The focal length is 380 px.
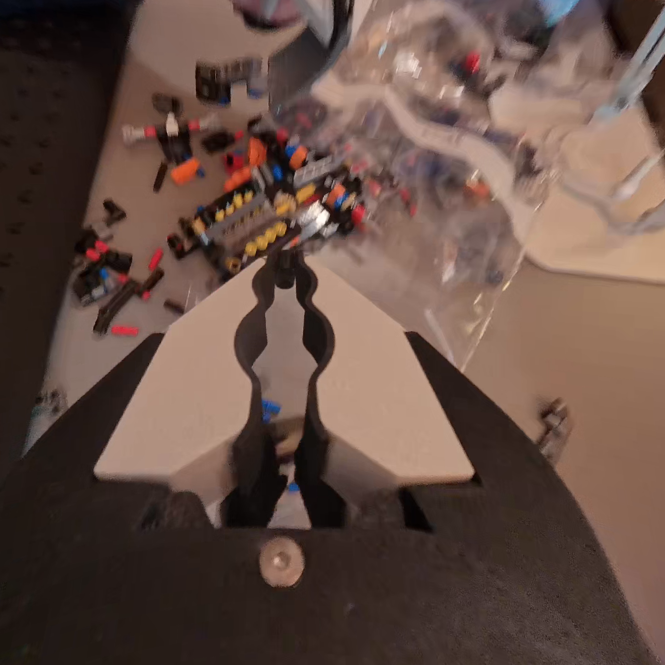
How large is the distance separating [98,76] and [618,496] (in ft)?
1.516

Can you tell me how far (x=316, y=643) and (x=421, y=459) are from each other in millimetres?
32

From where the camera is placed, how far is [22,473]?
0.060 meters

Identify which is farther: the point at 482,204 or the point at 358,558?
the point at 482,204

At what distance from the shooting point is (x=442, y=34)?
12.51 inches

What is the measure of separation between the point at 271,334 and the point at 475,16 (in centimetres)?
36.5

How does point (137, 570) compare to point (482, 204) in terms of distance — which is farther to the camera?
point (482, 204)

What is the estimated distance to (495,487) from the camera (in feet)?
0.225

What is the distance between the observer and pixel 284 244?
0.246 metres

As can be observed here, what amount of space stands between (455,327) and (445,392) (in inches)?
8.55

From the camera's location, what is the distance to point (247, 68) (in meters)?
0.150

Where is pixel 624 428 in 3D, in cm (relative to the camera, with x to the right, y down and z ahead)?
(19.9, 6.3, 30.4)

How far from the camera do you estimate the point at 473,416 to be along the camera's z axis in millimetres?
80

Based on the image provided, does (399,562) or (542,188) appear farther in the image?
(542,188)

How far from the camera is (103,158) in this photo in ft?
0.821

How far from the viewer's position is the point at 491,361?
0.955 ft

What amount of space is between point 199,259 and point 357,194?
12.0 cm

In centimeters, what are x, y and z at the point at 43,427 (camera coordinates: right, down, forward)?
(-16.3, 5.2, 20.2)

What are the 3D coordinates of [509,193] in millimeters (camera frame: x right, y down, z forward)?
(115, -94, 262)

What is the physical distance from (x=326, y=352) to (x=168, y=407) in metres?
0.039

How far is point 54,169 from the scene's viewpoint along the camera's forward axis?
0.217m
